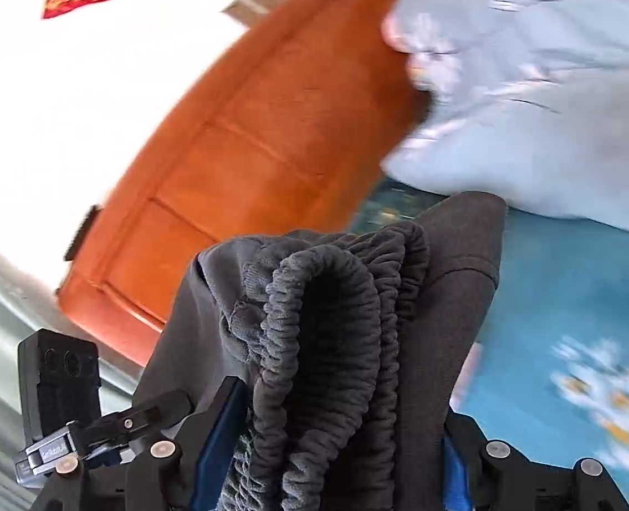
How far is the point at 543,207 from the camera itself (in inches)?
17.36

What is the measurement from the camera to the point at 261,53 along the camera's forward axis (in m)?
0.92

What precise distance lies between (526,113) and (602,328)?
0.33 metres

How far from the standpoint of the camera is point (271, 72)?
93.3cm

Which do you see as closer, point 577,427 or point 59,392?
point 59,392

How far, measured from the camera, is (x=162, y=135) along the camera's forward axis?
2.842 ft

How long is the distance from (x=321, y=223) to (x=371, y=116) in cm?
39.8

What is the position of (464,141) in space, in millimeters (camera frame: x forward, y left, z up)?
(523, -251, 201)

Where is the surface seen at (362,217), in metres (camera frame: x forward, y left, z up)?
(0.996, -0.139, 0.113)

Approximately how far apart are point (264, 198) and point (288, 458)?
914 mm

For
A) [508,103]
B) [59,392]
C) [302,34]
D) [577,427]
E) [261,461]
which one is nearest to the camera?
[261,461]

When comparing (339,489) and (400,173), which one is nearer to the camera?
(339,489)

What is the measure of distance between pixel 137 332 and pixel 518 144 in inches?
40.30

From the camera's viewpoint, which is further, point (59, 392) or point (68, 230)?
point (68, 230)

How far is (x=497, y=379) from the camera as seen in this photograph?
0.38 metres

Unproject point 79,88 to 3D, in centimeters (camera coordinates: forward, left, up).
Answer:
(83.5, 77.4, 58.0)

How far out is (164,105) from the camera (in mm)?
931

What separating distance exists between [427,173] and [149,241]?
732 millimetres

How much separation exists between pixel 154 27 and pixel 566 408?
1.43 meters

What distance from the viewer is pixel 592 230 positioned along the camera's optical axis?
1.208ft

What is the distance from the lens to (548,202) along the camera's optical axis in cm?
42.6

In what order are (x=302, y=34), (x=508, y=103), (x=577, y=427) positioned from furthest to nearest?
(x=302, y=34) → (x=508, y=103) → (x=577, y=427)

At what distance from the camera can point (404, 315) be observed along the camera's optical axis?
0.11m
